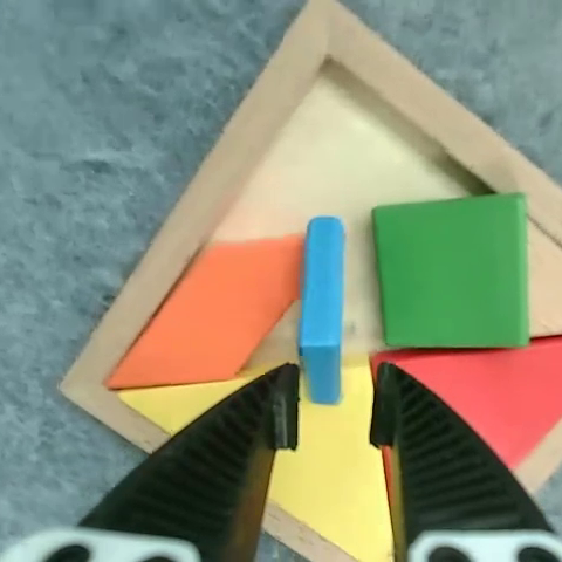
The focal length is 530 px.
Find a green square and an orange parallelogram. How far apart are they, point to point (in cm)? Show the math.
Green square: at (453, 273), depth ≈ 12.5 cm
Orange parallelogram: at (219, 317), depth ≈ 13.5 cm
Gap in the image plane ≈ 5.9 cm
Depth gap = 13.5 - 12.5 = 1.0 cm
Distance = sqrt(gap in the image plane^2 + depth gap^2) = sqrt(5.9^2 + 1.0^2) = 6.0 cm
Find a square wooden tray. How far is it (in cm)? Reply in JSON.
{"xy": [252, 130], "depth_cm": 12.5}
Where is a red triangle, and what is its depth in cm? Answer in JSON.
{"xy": [520, 379], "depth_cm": 13.5}
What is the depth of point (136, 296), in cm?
13.5
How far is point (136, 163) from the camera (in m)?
0.14
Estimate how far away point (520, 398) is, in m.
0.14
